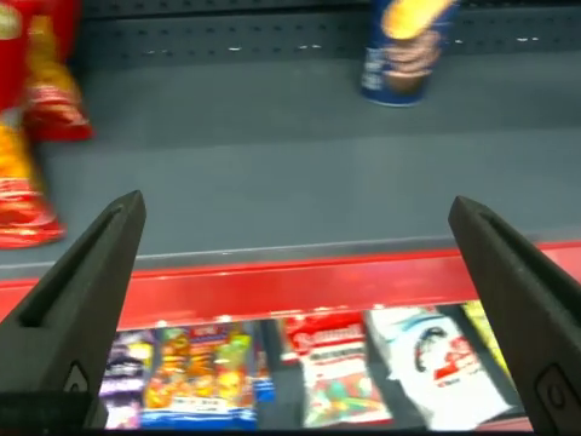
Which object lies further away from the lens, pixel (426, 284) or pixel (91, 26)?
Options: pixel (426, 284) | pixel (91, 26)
pixel (91, 26)

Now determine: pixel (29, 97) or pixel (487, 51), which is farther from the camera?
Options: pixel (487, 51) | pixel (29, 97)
pixel (487, 51)

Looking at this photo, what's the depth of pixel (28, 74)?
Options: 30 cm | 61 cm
30 cm

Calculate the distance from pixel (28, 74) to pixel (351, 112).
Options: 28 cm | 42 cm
28 cm

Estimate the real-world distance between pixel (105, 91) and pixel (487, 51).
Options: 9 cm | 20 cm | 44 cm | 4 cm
44 cm

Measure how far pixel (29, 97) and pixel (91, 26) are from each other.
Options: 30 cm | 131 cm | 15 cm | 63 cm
15 cm

